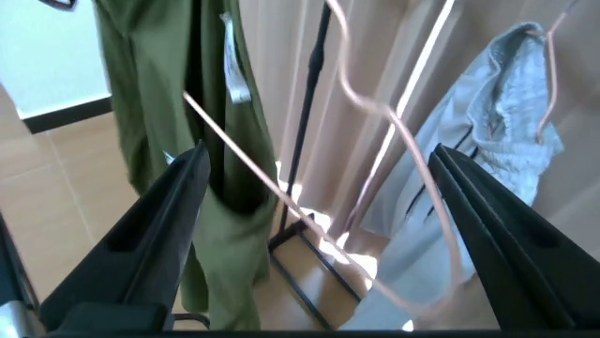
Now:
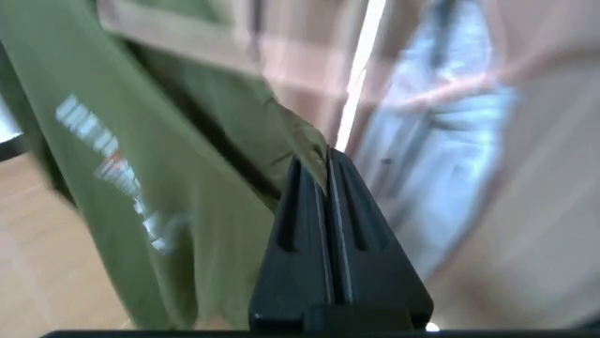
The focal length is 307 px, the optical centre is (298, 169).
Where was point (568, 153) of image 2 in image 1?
out of view
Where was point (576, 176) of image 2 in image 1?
out of view
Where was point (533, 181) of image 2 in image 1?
[577, 218]
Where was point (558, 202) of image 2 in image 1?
out of view
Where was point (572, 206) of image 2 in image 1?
out of view
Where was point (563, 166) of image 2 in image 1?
out of view
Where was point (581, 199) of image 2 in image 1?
out of view
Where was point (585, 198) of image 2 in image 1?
out of view
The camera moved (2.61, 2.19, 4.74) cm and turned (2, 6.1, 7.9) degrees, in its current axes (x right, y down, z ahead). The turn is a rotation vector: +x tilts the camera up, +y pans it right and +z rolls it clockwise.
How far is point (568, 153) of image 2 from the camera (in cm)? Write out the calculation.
Match in image 1: out of view, so can't triangulate
Depth ≈ 53.5 cm
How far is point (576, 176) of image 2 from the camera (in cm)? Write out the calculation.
Match in image 1: out of view, so can't triangulate
Depth ≈ 54.4 cm
